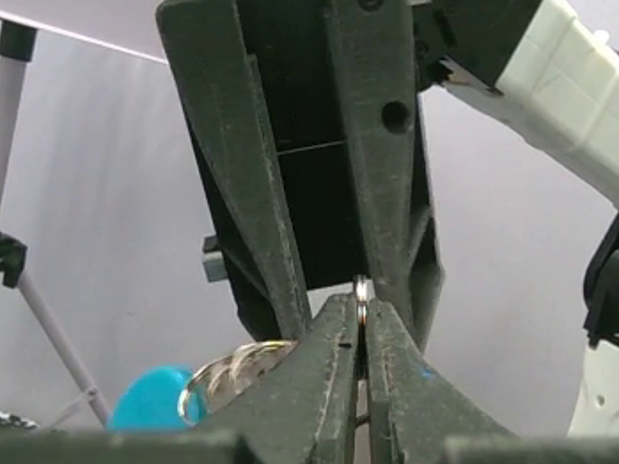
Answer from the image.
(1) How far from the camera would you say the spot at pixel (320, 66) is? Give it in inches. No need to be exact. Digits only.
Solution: 8
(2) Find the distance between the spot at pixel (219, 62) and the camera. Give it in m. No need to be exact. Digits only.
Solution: 0.18
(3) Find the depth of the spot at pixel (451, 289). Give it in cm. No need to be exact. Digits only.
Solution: 74
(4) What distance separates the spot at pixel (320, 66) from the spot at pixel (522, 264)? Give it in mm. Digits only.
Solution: 577
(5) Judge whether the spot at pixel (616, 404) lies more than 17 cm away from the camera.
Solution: Yes.
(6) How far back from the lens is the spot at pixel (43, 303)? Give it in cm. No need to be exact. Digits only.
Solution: 61
